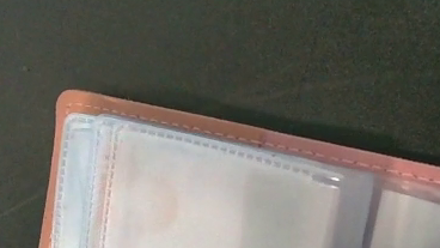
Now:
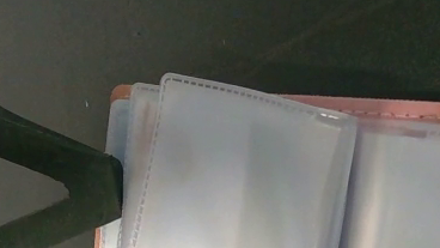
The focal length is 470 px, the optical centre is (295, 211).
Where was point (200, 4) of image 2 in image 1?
[100, 53]
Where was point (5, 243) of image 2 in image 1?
out of view
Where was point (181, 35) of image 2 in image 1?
[79, 80]
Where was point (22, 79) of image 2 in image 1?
out of view
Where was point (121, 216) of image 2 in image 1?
moved
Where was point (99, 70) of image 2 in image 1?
out of view
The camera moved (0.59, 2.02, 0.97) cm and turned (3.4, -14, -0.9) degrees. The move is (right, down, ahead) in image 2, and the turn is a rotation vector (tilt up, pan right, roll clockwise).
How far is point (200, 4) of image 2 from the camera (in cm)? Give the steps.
In image 1: (100, 53)
Lens distortion: small
Without the rotation = (100, 53) rotated by (-3.4, 14, 0.9) degrees = (229, 91)
Parallax in y = 91 - 4 = 87 px
Pixels from centre = 91 - 211 = -120 px
Depth = (focal length * move down - pixels from centre * move ahead) / parallax = (470 * 2.02 - (-120) * 0.97) / 87 = (949.4 - (-116.4)) / 87 = 1065.8 / 87 = 12.3 cm
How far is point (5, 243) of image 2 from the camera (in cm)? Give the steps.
In image 1: out of view, so can't triangulate
Estimated depth ≈ 12.9 cm
